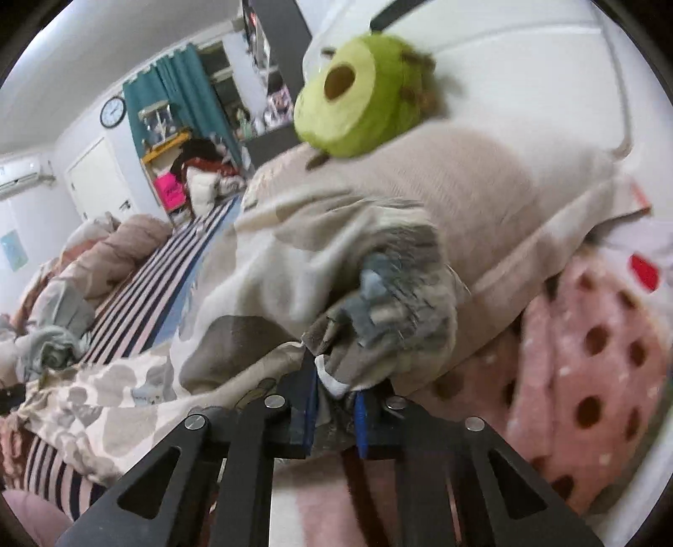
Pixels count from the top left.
Q: what's the real distance the spot at pixel <502, 256> to the spot at pixel <156, 393>
A: 325 millimeters
Q: what's the real distance the spot at pixel <377, 184> to the spot at pixel <360, 347>
A: 124 millimeters
Q: what's the real distance the spot at pixel <387, 232> to the spot at pixel <490, 147>
A: 130 millimeters
Q: What depth does the camera see the spot at pixel <502, 256> at?
A: 130 millimeters
Q: I want the depth gap: how far behind the spot at pixel <360, 347> is the spot at pixel <490, 147>?
A: 49 millimeters
Q: Depth reading at the spot at pixel <376, 93>?
A: 328 millimeters
Q: What's the z-distance of the spot at pixel <377, 184> from the camera?
A: 169 millimeters
Q: Which would the camera see as farther away: the spot at pixel <387, 232> or the spot at pixel <156, 393>?
A: the spot at pixel <156, 393>
